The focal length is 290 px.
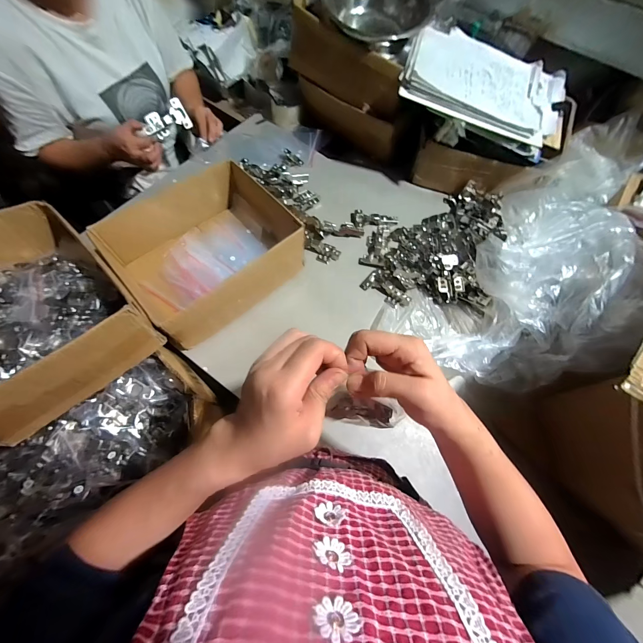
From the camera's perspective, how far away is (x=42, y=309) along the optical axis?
1.484 feet

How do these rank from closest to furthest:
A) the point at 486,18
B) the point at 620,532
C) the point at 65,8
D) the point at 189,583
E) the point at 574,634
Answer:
the point at 189,583
the point at 574,634
the point at 620,532
the point at 65,8
the point at 486,18

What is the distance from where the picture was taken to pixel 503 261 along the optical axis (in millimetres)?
523

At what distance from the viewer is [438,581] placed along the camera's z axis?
21.1 centimetres

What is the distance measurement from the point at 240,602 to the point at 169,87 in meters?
1.10

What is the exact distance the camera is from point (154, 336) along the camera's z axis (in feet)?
1.56

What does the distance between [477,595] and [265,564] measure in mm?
155

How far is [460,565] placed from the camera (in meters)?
0.23

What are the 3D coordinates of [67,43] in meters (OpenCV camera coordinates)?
(-0.540, -0.590, 0.613)

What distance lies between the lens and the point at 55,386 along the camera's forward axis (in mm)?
394

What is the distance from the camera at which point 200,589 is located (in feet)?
0.60

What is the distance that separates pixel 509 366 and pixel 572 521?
0.30 meters

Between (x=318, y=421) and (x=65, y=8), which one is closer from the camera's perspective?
(x=318, y=421)

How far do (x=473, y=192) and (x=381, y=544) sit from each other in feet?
2.64

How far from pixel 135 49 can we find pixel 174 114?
0.18 m

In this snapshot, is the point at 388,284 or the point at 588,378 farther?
the point at 388,284

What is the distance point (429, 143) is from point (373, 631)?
2.770 feet

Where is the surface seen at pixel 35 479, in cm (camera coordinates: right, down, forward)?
(-42.4, 23.3, 42.6)

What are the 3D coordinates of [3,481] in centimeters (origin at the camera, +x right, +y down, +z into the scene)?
(-47.3, 23.7, 42.8)

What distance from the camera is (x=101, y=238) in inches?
20.98

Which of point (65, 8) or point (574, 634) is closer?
point (574, 634)

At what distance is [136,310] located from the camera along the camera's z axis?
413mm

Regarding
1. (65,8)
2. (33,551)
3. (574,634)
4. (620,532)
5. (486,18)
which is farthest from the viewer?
(486,18)
